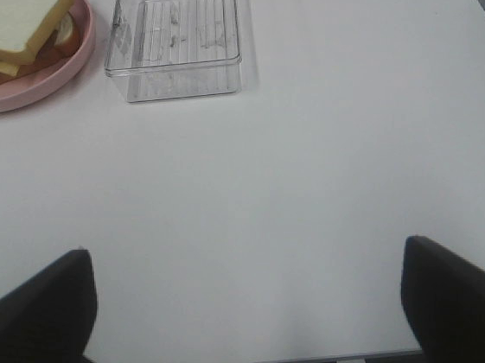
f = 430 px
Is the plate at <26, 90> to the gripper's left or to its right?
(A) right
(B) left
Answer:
B
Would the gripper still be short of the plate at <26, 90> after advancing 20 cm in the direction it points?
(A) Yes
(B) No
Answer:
A
